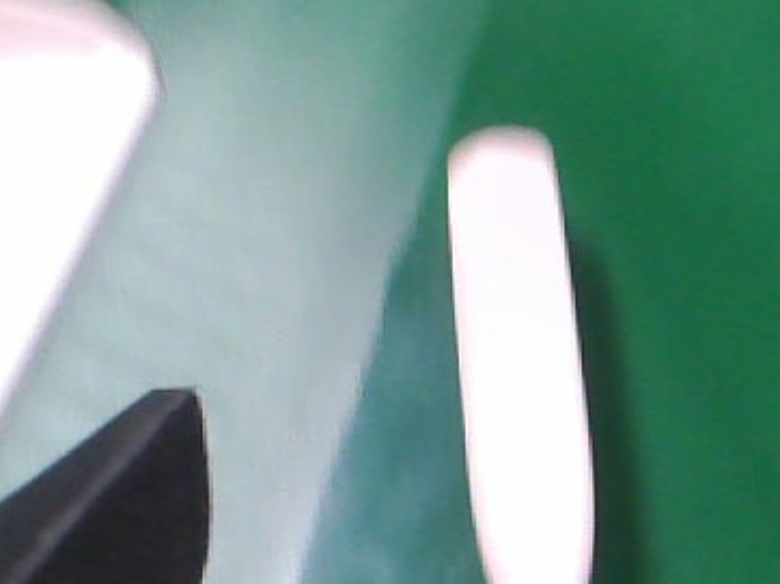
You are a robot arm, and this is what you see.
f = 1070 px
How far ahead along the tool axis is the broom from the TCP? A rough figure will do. Approx. 19 centimeters.
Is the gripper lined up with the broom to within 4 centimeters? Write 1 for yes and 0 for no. 0
